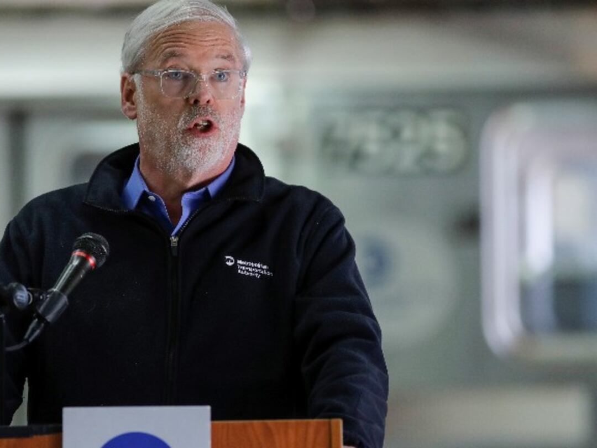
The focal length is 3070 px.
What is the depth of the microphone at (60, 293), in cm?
505.1
